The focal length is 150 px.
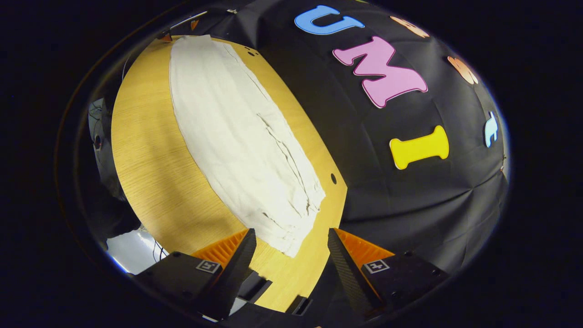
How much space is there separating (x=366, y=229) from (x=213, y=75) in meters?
1.018

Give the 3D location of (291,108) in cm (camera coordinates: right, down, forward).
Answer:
(-0.5, -29.9, 59.9)

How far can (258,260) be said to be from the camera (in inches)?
8.18

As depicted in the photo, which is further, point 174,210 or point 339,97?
point 339,97

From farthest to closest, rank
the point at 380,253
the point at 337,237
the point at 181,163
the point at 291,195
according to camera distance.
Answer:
1. the point at 291,195
2. the point at 181,163
3. the point at 337,237
4. the point at 380,253

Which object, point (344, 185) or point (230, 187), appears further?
point (344, 185)

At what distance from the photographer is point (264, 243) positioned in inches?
9.28

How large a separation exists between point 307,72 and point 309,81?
0.180 ft

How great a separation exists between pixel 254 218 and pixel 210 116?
9.31 inches

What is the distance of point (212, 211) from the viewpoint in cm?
18.7

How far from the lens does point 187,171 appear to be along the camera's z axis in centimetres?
17.7

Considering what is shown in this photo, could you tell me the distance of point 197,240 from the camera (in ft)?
0.479

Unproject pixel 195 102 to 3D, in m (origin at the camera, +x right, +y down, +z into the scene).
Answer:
(-0.189, -0.143, 0.211)

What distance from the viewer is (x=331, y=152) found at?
2.539 ft

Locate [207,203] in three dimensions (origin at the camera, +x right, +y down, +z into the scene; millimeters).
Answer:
(-128, 61, 186)

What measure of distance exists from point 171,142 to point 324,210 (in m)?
0.489

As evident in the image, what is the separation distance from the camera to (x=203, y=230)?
0.529 ft

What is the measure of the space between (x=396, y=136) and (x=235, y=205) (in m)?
0.686

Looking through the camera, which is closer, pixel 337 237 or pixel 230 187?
pixel 337 237

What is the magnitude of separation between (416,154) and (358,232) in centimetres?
57.2

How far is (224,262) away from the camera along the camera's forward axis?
73mm

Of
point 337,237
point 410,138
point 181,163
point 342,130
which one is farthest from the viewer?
point 342,130

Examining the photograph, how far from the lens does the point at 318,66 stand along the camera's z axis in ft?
1.740
